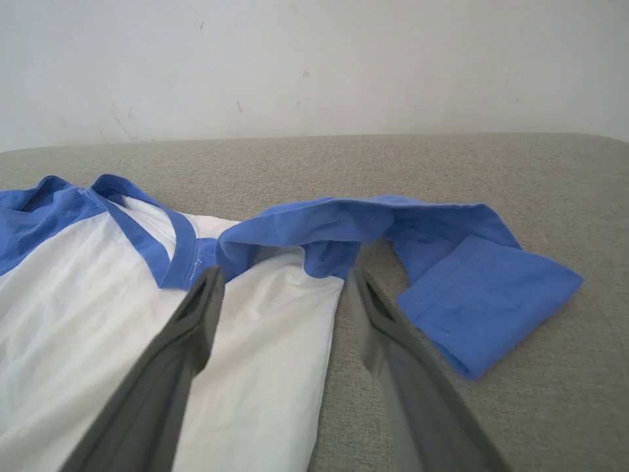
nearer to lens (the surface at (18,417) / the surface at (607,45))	The surface at (18,417).
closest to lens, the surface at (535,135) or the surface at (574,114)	The surface at (535,135).
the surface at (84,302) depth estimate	0.257 m.
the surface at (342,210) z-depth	0.209 m.
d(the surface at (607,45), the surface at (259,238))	0.524 m.
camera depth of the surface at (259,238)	0.209 m.
